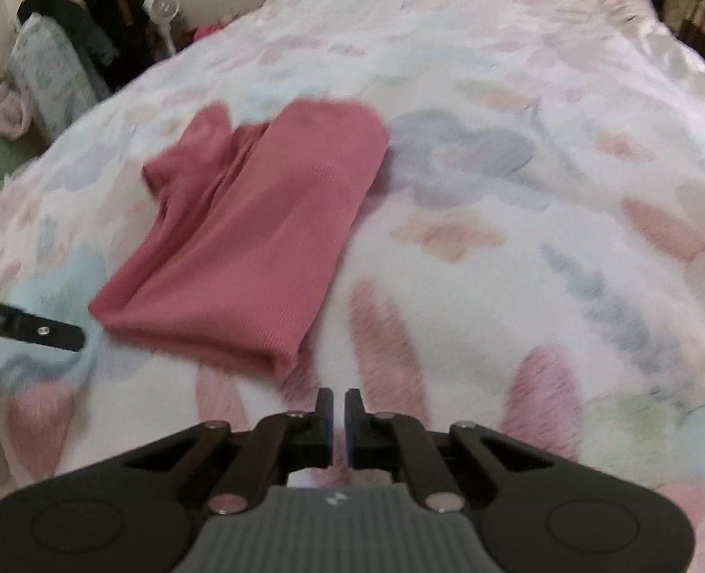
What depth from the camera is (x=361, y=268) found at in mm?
225

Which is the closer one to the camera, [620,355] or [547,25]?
[620,355]

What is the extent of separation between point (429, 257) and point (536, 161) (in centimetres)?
17.0

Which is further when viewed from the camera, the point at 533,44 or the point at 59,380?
the point at 533,44

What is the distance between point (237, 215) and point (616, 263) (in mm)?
275

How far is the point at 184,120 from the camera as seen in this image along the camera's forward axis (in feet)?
1.596

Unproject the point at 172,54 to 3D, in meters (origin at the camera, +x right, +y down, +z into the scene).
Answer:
(-1.188, -1.601, 1.931)

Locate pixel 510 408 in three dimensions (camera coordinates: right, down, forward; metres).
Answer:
(0.075, 0.056, 0.157)

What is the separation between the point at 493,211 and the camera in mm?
256

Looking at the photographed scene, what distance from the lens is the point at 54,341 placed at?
0.171 meters

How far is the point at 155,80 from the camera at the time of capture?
2.548 ft

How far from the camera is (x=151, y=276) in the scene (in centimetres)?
25.1

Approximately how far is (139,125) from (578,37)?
902 mm

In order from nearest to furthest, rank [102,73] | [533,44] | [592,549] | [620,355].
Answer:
[592,549], [620,355], [533,44], [102,73]

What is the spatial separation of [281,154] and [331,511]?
0.277 m

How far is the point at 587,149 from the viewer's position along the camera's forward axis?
0.296m

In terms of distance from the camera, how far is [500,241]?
0.225 meters

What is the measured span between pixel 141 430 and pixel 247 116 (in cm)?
41.4

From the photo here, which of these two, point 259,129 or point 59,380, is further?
point 259,129

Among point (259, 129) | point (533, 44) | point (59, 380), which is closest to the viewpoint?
point (59, 380)

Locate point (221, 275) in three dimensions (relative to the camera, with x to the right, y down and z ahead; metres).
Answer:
(-0.087, -0.008, 0.236)

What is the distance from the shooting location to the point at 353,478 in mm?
135

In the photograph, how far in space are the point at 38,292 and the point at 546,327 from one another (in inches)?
17.68
